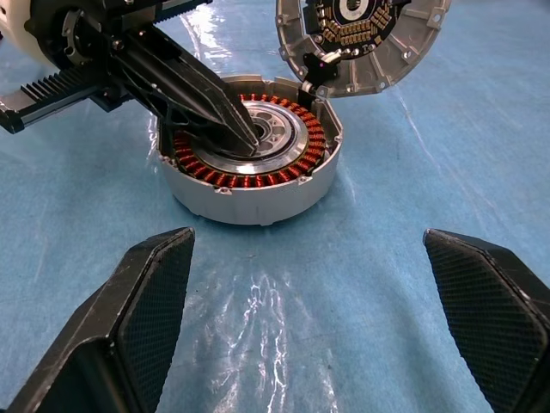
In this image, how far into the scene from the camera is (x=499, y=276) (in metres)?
0.07

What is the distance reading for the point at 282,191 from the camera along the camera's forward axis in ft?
0.48

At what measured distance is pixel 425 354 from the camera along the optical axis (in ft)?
0.43

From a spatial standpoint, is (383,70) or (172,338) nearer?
(172,338)

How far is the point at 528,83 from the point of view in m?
0.26

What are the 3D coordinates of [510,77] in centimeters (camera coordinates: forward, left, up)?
(26.2, -18.7, 10.3)

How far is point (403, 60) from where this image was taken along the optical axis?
158mm

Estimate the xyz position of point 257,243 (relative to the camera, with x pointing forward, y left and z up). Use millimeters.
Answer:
(161, 7, -16)

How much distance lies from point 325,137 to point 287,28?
0.07m

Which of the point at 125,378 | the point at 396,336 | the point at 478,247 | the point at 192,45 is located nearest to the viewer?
the point at 125,378

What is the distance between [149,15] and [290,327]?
144 mm

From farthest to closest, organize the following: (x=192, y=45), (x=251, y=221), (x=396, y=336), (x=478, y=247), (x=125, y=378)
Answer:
(x=192, y=45) > (x=251, y=221) > (x=396, y=336) > (x=478, y=247) > (x=125, y=378)

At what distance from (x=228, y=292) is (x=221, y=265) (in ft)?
0.04

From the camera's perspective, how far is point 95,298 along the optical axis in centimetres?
6.1

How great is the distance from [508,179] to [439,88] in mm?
97

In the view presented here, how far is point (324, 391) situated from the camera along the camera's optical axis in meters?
0.12

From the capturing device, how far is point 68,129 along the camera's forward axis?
21.2cm

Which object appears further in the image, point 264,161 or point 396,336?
point 264,161

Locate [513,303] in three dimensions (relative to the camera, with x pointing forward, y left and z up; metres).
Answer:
(0.065, -0.046, -0.018)

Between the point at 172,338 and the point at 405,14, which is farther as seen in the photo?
the point at 405,14

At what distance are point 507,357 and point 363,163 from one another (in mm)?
144

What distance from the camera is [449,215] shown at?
17.4 cm

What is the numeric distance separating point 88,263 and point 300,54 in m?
0.15
